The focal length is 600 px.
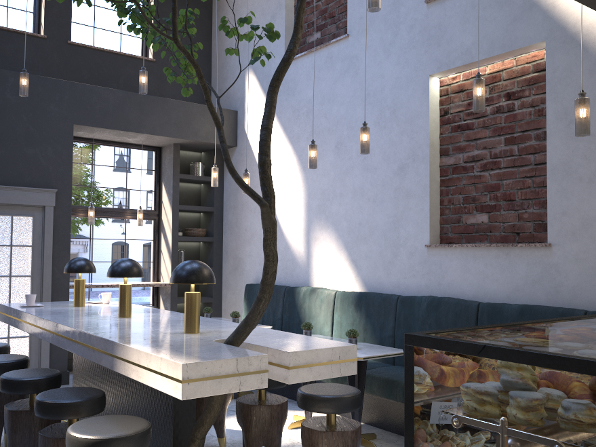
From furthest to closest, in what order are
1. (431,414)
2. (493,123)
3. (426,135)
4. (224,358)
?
(426,135)
(493,123)
(224,358)
(431,414)

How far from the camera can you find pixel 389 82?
609 centimetres

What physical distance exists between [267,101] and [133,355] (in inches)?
55.0

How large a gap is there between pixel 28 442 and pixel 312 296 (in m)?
3.57

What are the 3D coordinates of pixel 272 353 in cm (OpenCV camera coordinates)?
(-12, 63, 290)

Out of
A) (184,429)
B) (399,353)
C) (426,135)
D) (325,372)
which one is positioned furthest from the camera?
(426,135)

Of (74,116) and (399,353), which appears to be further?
(74,116)

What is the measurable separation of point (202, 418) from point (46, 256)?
419 centimetres

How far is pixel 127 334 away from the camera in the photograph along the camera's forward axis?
3.34 metres

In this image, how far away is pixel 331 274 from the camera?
263 inches

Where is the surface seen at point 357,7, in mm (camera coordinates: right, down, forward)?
(640, -2324, 6502)

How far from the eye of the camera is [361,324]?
598 centimetres

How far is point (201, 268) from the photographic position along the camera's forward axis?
133 inches

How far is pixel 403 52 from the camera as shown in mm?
5952

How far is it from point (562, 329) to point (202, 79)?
1.88 meters

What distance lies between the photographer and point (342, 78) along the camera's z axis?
21.8 ft

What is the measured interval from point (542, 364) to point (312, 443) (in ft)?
7.52

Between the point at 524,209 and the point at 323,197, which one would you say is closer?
the point at 524,209

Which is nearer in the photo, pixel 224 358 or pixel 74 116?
pixel 224 358

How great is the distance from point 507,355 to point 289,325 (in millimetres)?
5644

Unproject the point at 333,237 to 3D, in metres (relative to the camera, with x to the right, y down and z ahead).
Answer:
(0.40, 0.15, 6.66)

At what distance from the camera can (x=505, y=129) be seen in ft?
17.1

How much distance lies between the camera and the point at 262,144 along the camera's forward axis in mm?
2865
